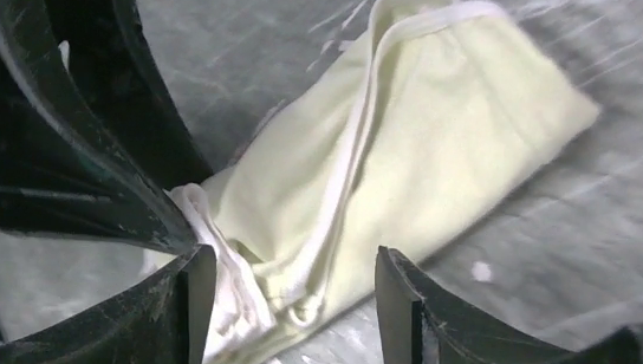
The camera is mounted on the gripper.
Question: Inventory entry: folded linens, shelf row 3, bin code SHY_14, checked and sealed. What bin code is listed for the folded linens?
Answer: SHY_14

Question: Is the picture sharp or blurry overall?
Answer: Somewhat blurry

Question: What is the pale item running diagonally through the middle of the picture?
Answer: It is a piece of pale yellow fabric with lighter trim.

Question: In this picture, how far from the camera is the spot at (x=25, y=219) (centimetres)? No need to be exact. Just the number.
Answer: 20

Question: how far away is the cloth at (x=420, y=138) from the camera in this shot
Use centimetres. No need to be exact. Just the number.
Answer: 19

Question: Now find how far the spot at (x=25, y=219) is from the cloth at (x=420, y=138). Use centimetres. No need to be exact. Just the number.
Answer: 15

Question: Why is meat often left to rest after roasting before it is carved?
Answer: Resting helps the meat hold on to its juices when it is cut.

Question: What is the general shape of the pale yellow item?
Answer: Long and roughly rectangular

